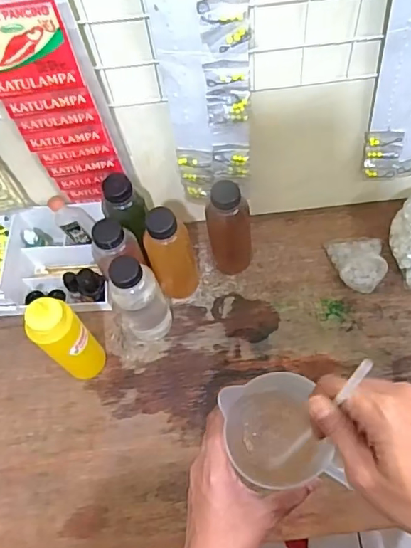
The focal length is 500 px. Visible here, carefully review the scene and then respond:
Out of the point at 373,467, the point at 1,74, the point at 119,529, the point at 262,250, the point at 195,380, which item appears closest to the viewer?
the point at 373,467

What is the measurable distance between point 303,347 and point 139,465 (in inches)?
11.40

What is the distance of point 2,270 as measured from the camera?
2.491ft

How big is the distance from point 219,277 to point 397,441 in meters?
0.529

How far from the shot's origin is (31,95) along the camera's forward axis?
56.3 centimetres

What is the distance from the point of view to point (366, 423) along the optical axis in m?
0.323

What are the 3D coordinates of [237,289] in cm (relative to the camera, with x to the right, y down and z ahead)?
(5.3, 2.4, 81.3)

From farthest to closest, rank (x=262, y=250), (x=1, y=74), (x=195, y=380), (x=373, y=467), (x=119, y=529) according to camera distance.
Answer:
(x=262, y=250) > (x=195, y=380) > (x=119, y=529) > (x=1, y=74) > (x=373, y=467)

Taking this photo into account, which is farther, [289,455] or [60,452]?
[60,452]

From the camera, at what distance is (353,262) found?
2.560 feet

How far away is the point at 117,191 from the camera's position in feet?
2.236

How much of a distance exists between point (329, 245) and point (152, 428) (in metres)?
0.402

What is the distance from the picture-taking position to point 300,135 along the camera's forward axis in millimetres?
773

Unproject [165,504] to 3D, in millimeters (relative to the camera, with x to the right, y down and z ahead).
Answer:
(-53, 308, 685)

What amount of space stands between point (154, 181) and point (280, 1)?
335mm

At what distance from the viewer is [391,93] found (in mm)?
621

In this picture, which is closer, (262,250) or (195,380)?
(195,380)

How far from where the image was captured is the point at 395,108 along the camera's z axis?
643 mm

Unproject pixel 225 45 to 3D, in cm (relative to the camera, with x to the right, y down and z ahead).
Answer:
(2.1, -23.8, 51.7)

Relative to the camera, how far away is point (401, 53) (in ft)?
1.844

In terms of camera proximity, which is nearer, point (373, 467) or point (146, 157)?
point (373, 467)

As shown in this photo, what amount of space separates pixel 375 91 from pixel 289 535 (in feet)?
1.922

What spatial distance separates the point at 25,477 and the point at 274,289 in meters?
0.451
